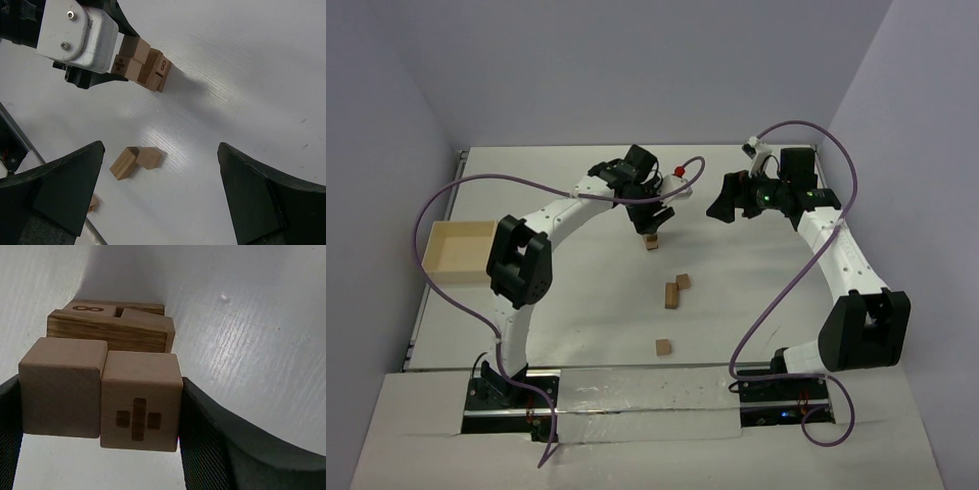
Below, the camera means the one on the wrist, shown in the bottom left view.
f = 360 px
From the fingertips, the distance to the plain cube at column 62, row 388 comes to 2.3 centimeters.
